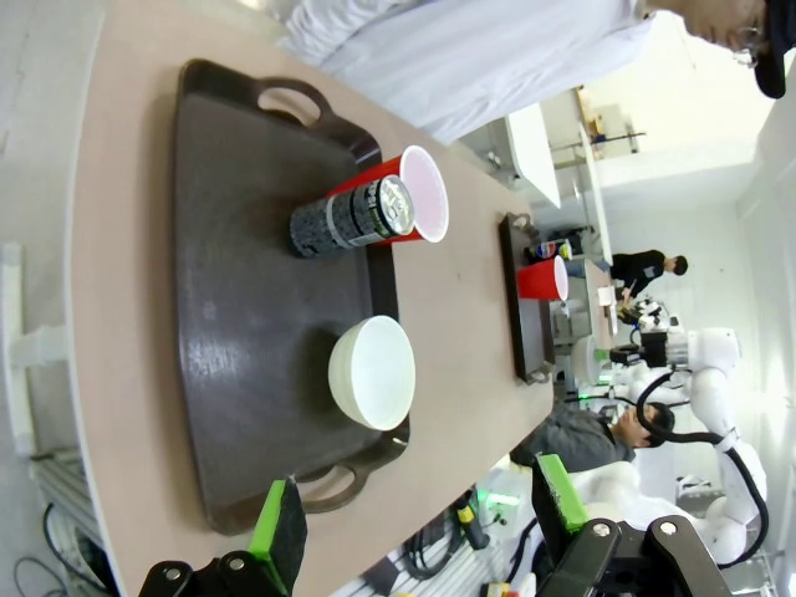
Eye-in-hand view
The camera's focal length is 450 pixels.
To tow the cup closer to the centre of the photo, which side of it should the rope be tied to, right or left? left
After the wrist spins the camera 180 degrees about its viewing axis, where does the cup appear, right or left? left
